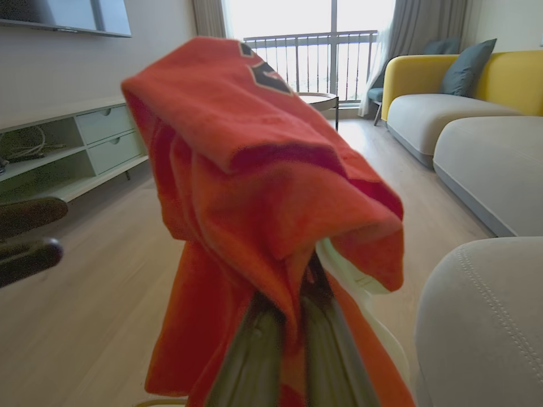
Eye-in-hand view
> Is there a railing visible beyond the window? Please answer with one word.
Yes
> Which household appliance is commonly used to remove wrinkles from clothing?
An iron
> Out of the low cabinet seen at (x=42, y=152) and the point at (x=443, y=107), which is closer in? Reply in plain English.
Should be the low cabinet seen at (x=42, y=152).
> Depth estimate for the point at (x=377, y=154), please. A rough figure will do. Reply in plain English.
Roughly 195 centimeters from the viewpoint.
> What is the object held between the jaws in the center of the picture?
It is a piece of red fabric, possibly a garment.
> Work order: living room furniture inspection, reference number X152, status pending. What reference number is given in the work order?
X152
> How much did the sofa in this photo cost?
The price of the sofa cannot be determined from the photo.
